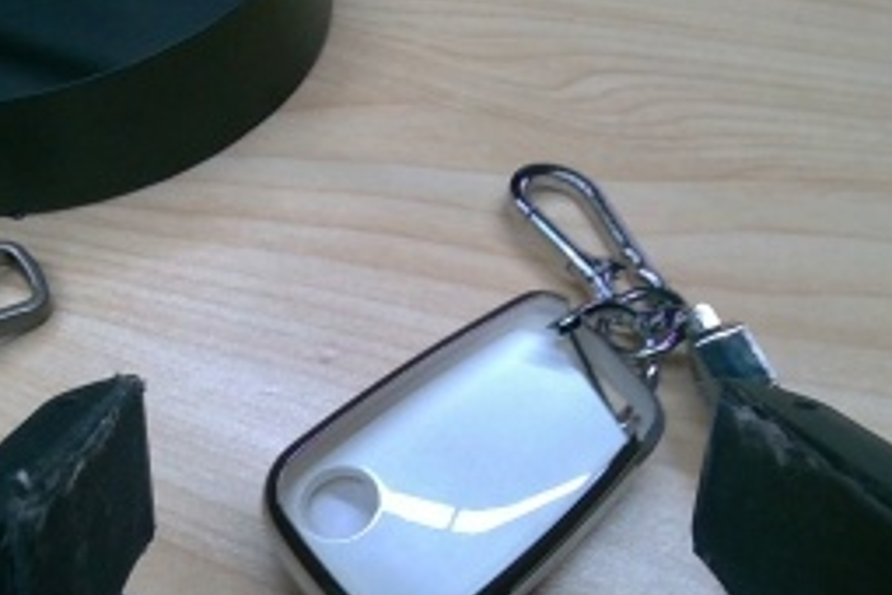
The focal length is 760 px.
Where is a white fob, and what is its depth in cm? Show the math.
Position in the image: (463, 484)
Endpoints: (388, 375), (548, 575)
Apparent span = sqrt((548 - 388)^2 + (575 - 375)^2) = 256 px
Actual span: about 4.1 cm
Depth = focal length * actual span / apparent span = 760 * 4.1 / 256 = 12.2 cm
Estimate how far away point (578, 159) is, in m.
0.175
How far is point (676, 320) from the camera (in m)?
0.140
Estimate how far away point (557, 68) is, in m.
0.193
